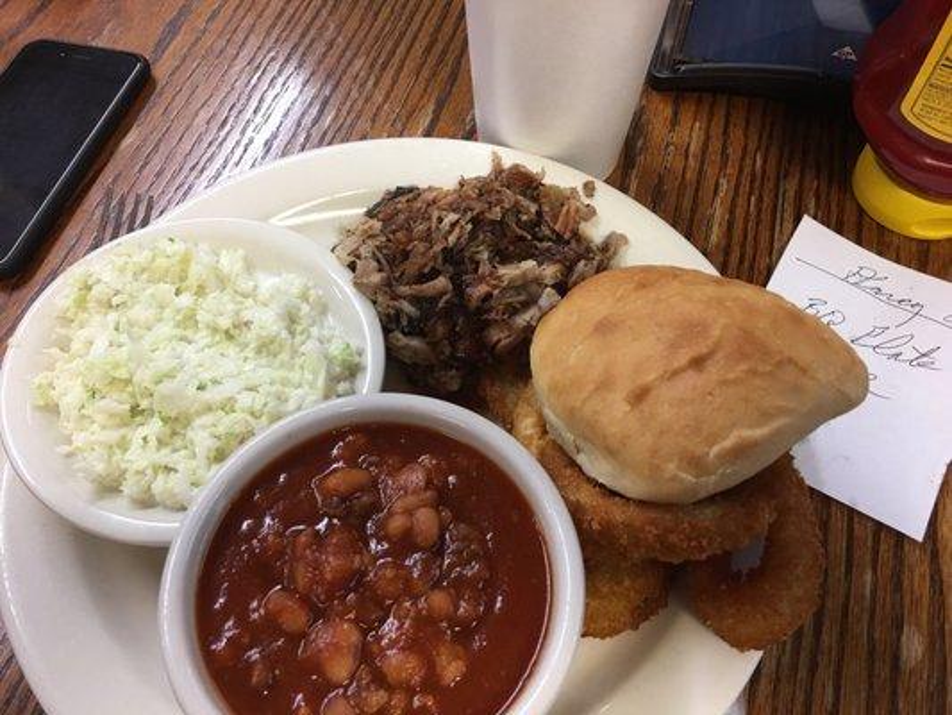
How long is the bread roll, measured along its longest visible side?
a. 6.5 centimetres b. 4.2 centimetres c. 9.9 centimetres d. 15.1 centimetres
c
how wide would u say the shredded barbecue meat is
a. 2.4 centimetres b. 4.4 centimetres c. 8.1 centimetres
c
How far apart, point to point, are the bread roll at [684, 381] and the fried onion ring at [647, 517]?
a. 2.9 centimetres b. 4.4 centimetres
b
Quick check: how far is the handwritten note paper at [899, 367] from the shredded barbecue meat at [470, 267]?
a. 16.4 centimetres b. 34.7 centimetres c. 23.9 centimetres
a
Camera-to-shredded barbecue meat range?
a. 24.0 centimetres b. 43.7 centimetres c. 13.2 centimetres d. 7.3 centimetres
b
